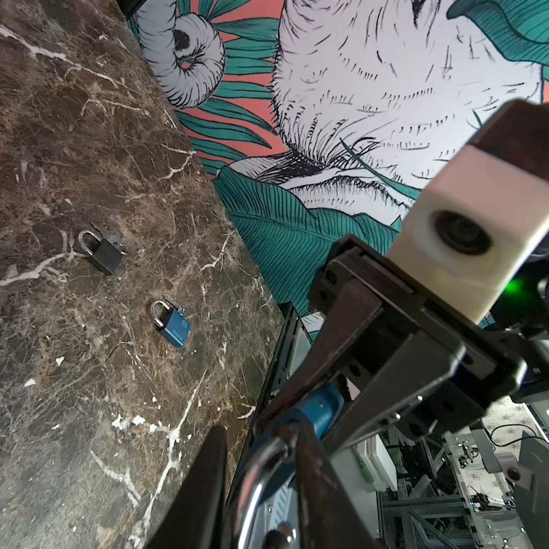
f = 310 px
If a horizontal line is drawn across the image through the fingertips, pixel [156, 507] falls below it.
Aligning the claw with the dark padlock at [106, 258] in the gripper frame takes 16.5 cm to the left and 6.1 cm down.
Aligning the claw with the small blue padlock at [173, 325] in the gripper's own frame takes 10.4 cm to the left and 15.5 cm down.
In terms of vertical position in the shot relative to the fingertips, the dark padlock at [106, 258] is further up.
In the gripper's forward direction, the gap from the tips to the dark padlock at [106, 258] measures 25.4 cm.
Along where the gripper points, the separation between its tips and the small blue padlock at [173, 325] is 26.3 cm.
